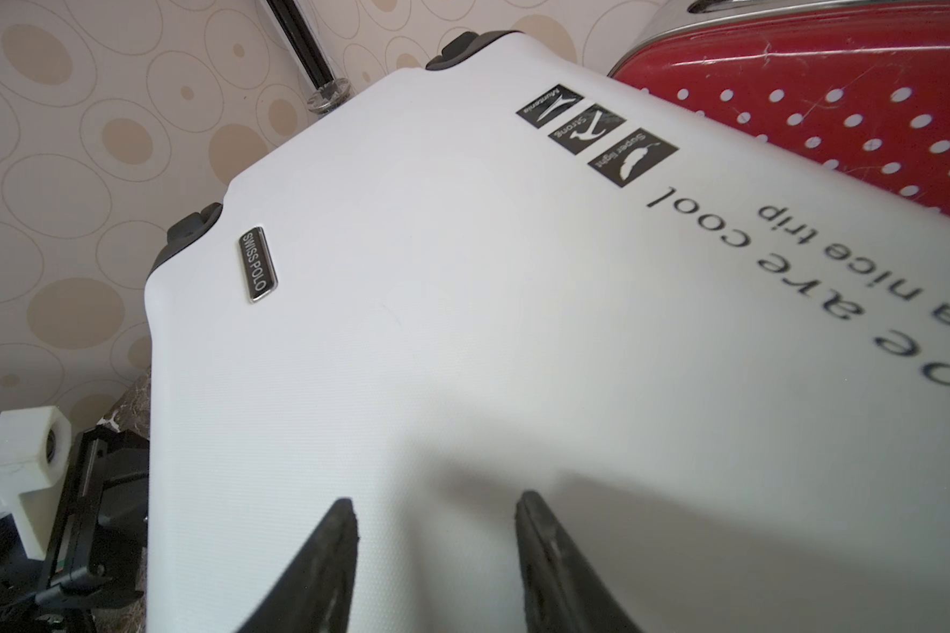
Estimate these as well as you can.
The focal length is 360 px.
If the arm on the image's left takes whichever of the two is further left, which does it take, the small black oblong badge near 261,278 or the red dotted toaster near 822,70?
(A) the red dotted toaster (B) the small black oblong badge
(B)
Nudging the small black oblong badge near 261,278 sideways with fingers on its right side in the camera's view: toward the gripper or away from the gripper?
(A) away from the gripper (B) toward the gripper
(A)
